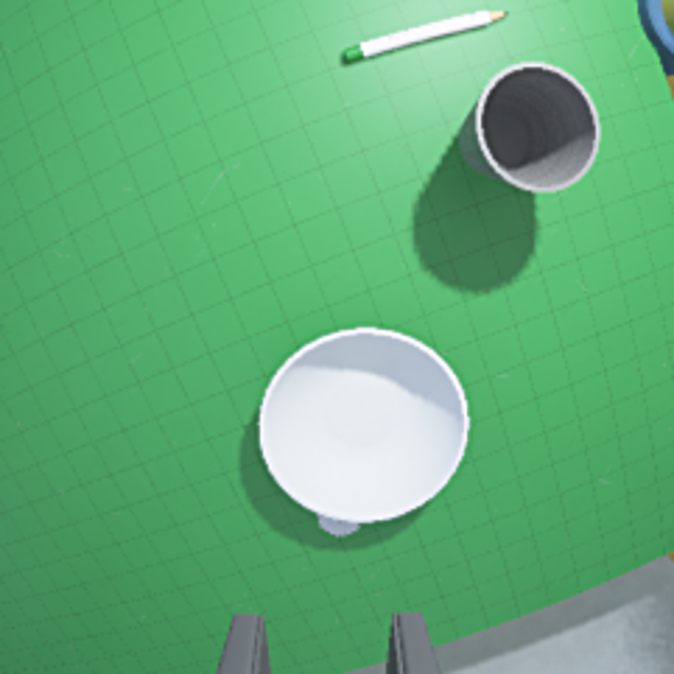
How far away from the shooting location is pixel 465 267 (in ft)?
1.417

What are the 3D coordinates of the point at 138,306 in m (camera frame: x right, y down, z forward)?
(-0.157, -0.026, 0.436)

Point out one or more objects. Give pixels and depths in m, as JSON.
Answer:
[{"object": "pen", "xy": [420, 34], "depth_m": 0.379}, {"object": "cup", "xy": [532, 130], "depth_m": 0.390}, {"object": "bowl", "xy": [364, 426], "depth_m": 0.458}]

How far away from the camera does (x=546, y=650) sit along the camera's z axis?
2.301 feet

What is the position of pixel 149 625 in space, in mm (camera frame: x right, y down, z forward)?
(-193, 293, 514)

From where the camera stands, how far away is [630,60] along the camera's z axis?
0.390m

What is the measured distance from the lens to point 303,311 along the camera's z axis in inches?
17.28

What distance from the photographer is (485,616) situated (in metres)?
0.514

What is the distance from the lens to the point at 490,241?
0.427m

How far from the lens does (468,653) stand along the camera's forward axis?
29.86 inches

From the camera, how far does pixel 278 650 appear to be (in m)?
0.522
